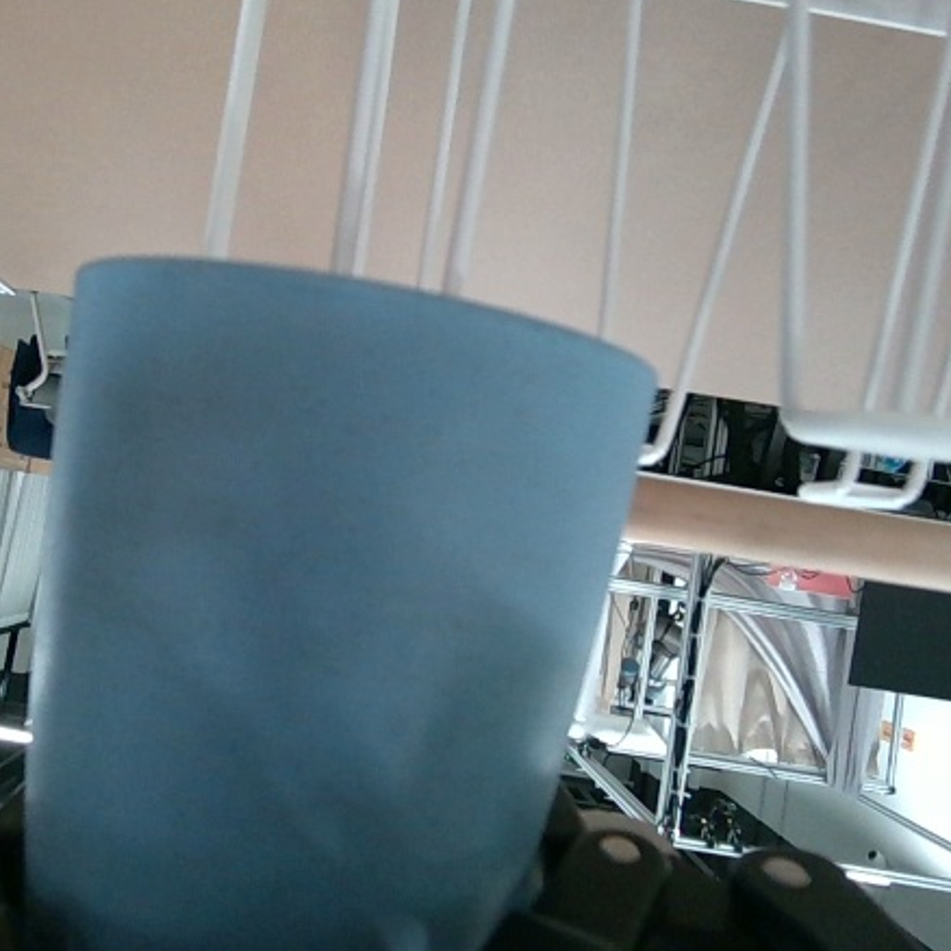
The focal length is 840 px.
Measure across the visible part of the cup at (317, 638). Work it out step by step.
Actual span ≈ 6.5 cm
Endpoints: (40, 605), (585, 671)
Apparent span = √((585 − 40)² + (671 − 605)²) = 549 px
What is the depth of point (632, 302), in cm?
59.5
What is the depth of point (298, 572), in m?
0.083
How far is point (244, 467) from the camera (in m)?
0.083
